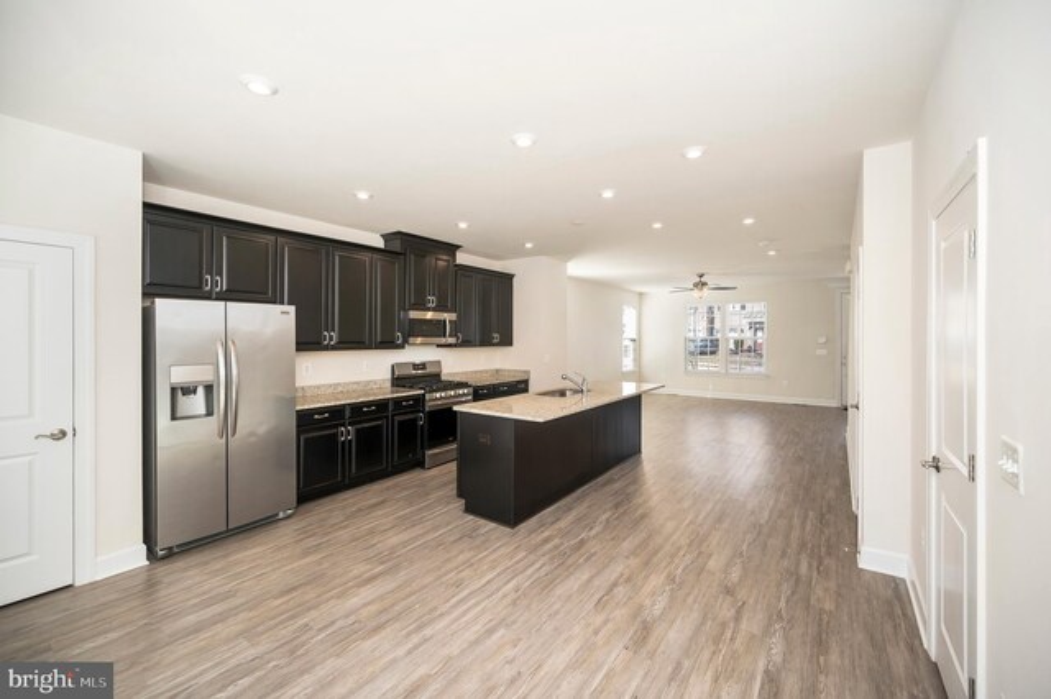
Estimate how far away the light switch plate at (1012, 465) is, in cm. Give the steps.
Edge pixels: (1003, 436), (1020, 494)
Actual size ~ 16.4 cm
Apparent size = sqrt((1020 - 1003)**2 + (494 - 436)**2) = 60 px
Focal length ~ 450 px
Distance from the camera = focal length * actual size / apparent size = 450 * 16.4 / 60 = 123.0 cm
